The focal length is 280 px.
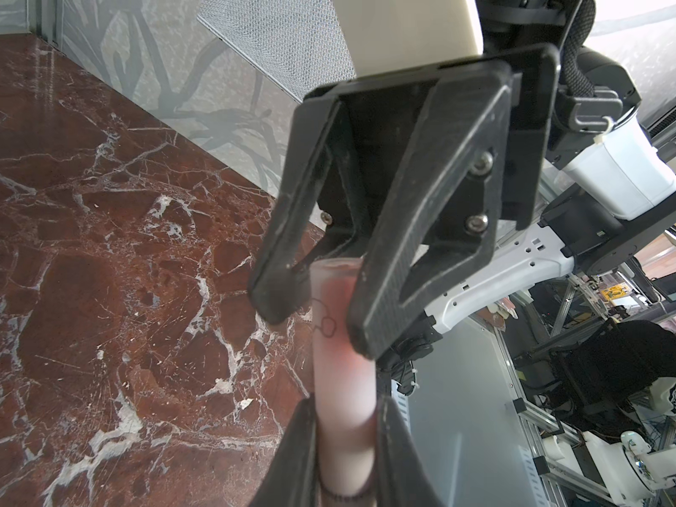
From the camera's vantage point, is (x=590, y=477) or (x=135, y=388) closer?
(x=135, y=388)

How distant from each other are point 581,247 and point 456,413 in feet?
1.296

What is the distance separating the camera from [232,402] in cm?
34.6

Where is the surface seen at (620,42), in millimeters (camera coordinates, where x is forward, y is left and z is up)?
(491, -506, 355)

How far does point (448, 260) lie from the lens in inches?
3.95

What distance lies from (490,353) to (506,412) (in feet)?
0.541

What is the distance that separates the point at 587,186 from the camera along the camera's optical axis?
0.268m

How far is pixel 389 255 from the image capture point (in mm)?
69

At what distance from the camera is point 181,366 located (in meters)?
0.338

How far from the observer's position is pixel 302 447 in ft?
0.235

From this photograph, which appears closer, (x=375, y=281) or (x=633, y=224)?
(x=375, y=281)

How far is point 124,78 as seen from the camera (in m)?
0.598

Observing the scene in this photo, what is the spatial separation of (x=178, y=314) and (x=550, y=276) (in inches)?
19.07

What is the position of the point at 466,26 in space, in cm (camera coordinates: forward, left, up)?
(9.5, -4.4, 7.3)

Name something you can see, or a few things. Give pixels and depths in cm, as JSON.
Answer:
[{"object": "pale pink lipstick", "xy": [339, 372], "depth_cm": 8.0}]

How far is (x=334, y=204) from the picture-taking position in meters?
0.128

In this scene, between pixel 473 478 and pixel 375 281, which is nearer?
pixel 375 281

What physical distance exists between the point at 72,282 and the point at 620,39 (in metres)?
0.903
